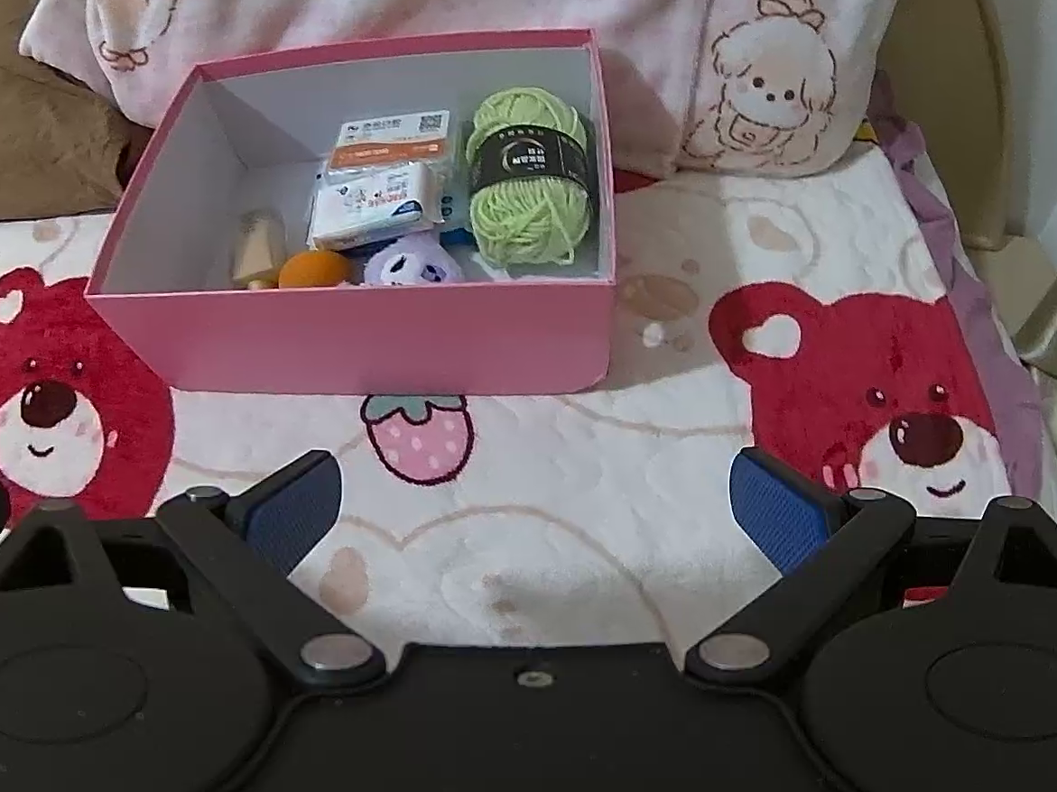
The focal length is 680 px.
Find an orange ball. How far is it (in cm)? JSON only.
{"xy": [309, 270], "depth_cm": 40.5}
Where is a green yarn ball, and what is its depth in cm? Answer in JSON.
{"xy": [524, 221], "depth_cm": 38.5}
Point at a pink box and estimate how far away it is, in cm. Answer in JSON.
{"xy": [249, 131], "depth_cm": 47.1}
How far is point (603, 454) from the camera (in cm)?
36.3
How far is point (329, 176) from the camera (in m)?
0.43
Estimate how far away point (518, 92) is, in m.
0.43
